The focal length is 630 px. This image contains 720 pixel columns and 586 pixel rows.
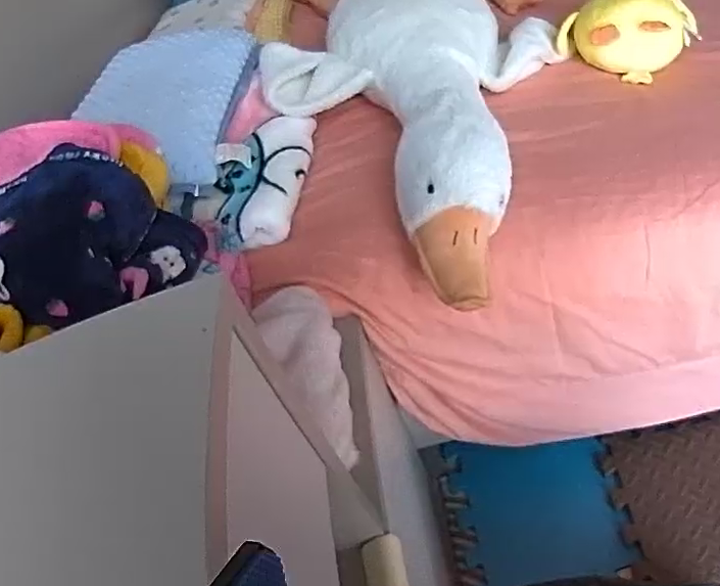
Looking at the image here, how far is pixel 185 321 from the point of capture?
315mm

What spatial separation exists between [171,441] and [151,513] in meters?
0.03

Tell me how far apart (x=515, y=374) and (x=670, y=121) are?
1.396ft

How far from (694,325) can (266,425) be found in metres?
0.66

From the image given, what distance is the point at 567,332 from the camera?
0.77 metres

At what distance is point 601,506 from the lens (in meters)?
0.91

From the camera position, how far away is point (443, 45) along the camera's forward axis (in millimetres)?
853

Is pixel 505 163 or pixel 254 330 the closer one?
pixel 254 330

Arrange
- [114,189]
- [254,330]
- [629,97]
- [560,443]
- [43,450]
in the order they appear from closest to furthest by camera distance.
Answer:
[43,450] → [254,330] → [114,189] → [629,97] → [560,443]

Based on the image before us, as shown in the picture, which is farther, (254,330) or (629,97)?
(629,97)

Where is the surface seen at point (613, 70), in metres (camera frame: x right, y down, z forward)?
(0.380, -0.370, 0.911)

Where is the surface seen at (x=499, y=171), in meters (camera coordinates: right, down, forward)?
(0.151, -0.137, 0.685)

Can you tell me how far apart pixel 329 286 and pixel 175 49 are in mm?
549

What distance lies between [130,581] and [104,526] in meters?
0.03

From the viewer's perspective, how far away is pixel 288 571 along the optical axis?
296 mm

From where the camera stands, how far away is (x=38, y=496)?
0.27 m

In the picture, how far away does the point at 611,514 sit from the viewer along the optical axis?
89.1cm

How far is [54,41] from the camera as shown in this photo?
3.406ft

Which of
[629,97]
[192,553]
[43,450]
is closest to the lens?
[192,553]

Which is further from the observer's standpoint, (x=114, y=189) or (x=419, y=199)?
(x=419, y=199)

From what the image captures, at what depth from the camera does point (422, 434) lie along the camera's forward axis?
926 mm

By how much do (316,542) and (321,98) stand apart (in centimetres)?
69.5

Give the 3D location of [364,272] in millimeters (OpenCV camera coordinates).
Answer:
(4, -24, 735)
